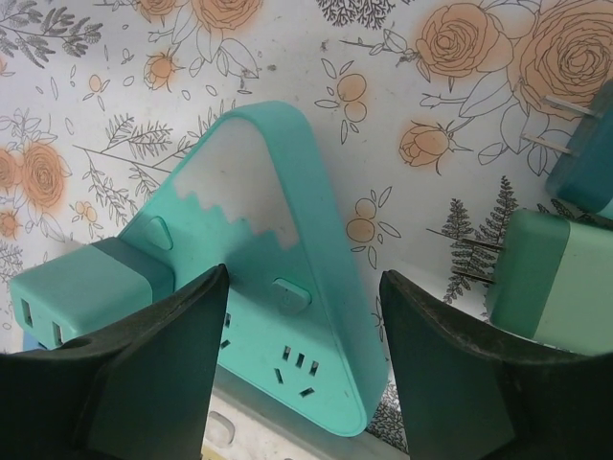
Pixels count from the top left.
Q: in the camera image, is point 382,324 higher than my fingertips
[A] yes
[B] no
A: [B]
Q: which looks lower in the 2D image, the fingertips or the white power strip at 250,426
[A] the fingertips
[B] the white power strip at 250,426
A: [B]
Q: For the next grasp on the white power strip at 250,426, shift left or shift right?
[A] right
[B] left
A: [B]
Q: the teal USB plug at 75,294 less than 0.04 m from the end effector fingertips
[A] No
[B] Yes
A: [A]
